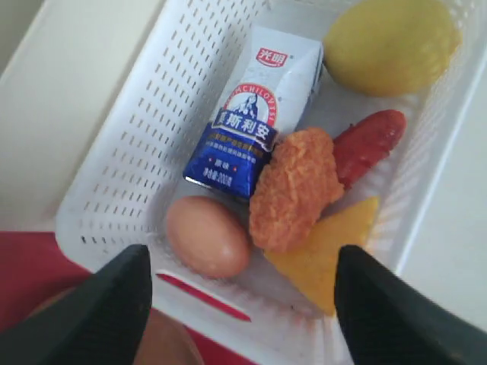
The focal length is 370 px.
<question>gripper to the egg near x=208, y=239: go left or go right?</question>
<answer>left</answer>
<question>How far does the hand need to go straight ahead to be even with the egg near x=208, y=239 (centimeters)? Number only.</question>
<answer>8.1</answer>
